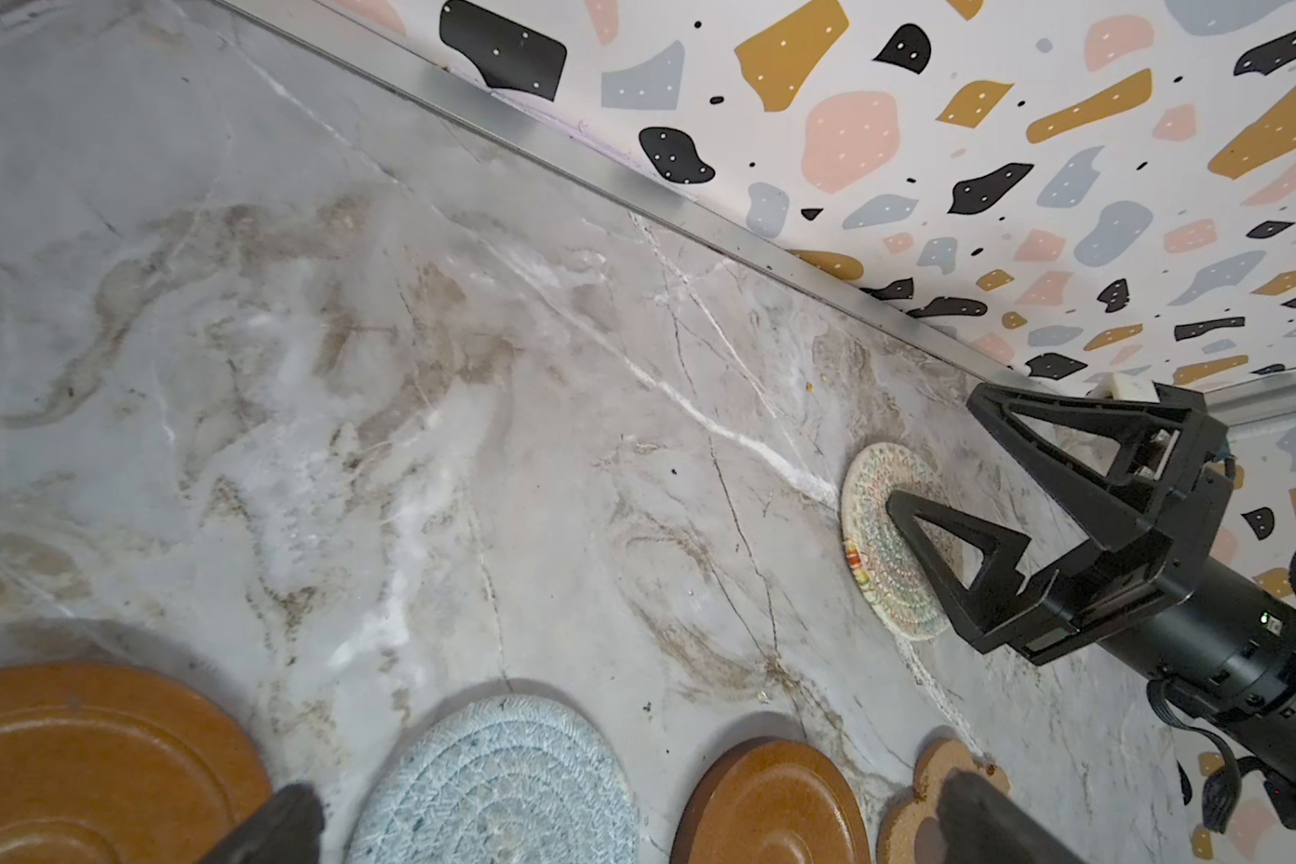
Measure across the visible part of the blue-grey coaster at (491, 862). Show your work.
True span: about 10.1 cm
Edges: (350, 843), (636, 843)
Apparent span = 636 - 350 = 286 px
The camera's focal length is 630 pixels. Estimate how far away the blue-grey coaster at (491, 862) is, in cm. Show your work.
Depth = focal length * true span / apparent span = 630 * 10.1 / 286 = 22.2 cm
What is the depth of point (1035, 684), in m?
0.420
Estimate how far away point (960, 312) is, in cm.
46.5
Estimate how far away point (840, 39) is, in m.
0.274
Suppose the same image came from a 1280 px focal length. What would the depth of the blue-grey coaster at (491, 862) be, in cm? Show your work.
Depth = focal length * true span / apparent span = 1280 * 10.1 / 286 = 45.2 cm
